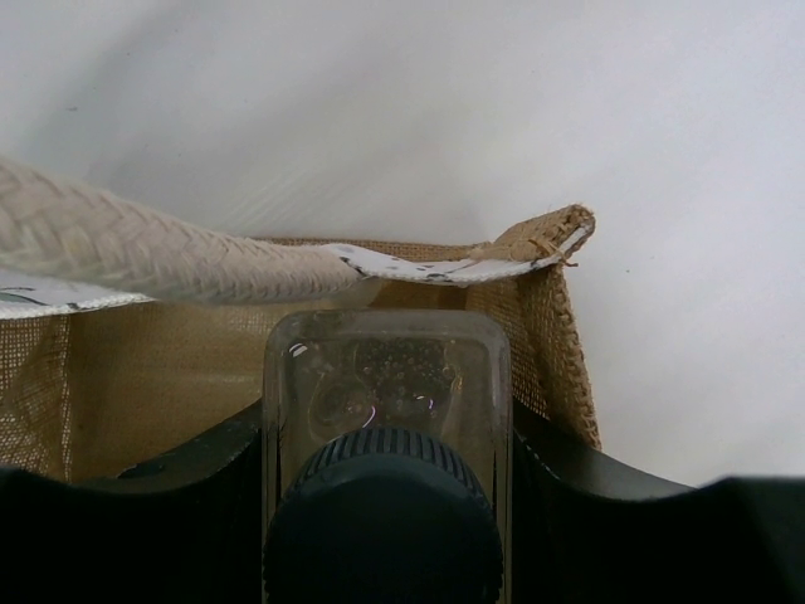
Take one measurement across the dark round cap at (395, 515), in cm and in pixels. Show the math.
Physical span ≈ 3.4 cm
Edge pixels: (276, 515), (493, 515)
Span in pixels = 493 - 276 = 217 px
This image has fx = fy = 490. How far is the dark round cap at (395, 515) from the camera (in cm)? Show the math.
Distance = focal length * physical span / span in pixels = 490 * 3.4 / 217 = 7.7 cm
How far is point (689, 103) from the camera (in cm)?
24.3
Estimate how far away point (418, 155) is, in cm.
24.9
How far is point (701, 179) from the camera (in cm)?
24.3
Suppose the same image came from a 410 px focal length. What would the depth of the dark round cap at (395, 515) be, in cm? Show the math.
Distance = focal length * physical span / span in pixels = 410 * 3.4 / 217 = 6.4 cm
